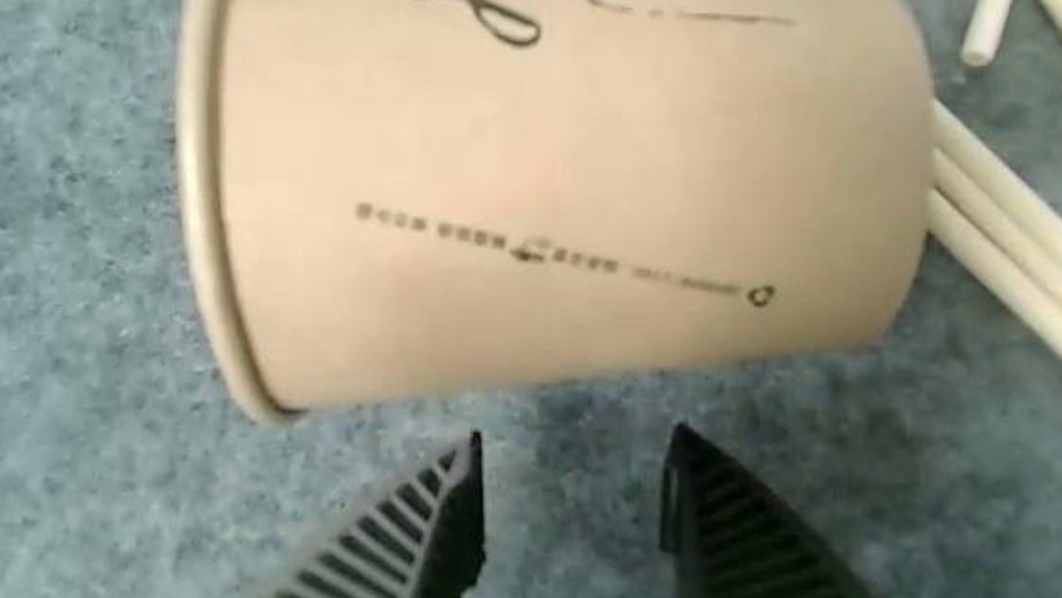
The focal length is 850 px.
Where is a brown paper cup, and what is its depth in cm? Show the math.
Location: (521, 166)
Edges: (177, 155), (931, 155)
Apparent size = 931 − 177 = 754 px
Physical size ≈ 8.3 cm
Depth = focal length × physical size ÷ apparent size = 850 × 8.3 ÷ 754 = 9.4 cm
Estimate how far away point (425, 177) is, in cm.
9.1
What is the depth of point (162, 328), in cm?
15.6
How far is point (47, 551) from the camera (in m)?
0.150
